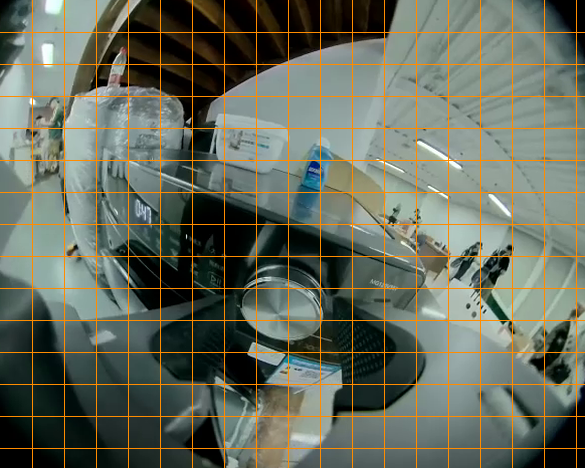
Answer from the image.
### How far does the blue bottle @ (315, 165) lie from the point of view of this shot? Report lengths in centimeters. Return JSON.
{"estimate_cm": 30.7}

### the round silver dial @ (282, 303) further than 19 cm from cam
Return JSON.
{"estimate": false}

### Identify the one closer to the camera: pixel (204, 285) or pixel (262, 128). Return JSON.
{"estimate": "pixel (204, 285)"}

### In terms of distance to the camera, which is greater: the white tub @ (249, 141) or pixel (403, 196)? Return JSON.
{"estimate": "pixel (403, 196)"}

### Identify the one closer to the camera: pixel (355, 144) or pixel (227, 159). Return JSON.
{"estimate": "pixel (227, 159)"}

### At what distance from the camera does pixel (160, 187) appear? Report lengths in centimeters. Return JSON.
{"estimate_cm": 11.1}

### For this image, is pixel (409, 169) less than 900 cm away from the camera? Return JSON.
{"estimate": true}

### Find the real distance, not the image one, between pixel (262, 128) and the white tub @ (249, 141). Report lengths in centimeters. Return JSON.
{"estimate_cm": 3.8}

